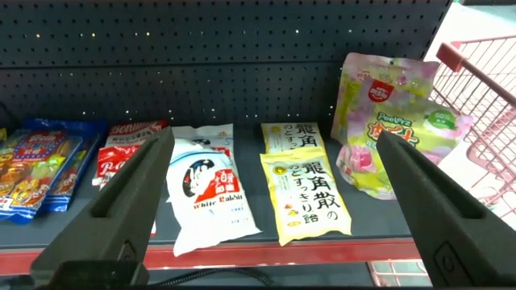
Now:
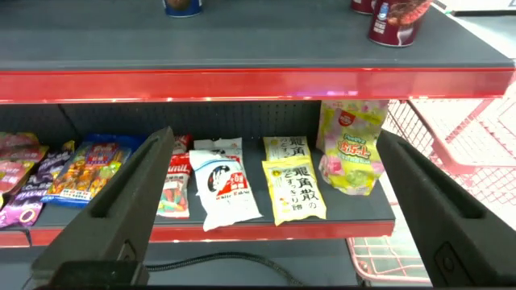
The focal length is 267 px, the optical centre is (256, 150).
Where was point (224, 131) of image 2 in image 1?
[209, 115]
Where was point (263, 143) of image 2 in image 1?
[261, 131]
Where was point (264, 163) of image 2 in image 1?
[262, 156]
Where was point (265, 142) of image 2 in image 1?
[264, 130]
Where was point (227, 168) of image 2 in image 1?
[211, 164]
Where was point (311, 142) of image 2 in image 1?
[324, 130]
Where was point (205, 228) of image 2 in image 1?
[177, 251]
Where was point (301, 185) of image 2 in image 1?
[315, 187]
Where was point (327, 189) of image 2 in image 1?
[350, 192]
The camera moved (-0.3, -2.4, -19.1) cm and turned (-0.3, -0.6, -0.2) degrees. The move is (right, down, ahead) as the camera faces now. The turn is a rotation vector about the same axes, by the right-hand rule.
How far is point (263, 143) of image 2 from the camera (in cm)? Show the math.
Match in image 1: (261, 131)
Lens distortion: small
Corrected for the turn = (261, 131) rotated by (0.3, 0.6, 0.2) degrees = (264, 130)
Parallax in y = 130 - 143 = -13 px
Pixels from centre = 130 - 150 = -20 px
Depth = (focal length × move down - pixels from centre × move ahead) / parallax = (267 × (-2.4) - (-20) × (-19.1)) / (-13) = (-640.8 - 382) / (-13) = -1022.8 / (-13) = 78.7 cm
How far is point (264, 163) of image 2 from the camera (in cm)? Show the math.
Match in image 1: (262, 156)
Lens distortion: small
Corrected for the turn = (262, 156) rotated by (0.3, 0.6, 0.2) degrees = (265, 155)
Parallax in y = 155 - 163 = -8 px, too small to triangulate
Depth ≈ 72.6 cm
